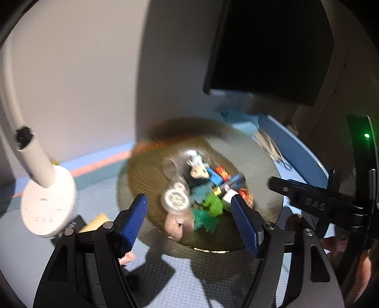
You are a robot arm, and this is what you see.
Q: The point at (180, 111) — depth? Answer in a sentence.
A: That's 0.353 m.
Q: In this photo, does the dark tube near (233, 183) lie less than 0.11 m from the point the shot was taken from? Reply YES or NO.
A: NO
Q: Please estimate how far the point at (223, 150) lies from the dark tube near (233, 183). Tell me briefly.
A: About 0.102 m, straight-line.
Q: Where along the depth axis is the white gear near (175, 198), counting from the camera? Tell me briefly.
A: 0.225 m or so.
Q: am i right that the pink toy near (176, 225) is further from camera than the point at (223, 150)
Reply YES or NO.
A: NO
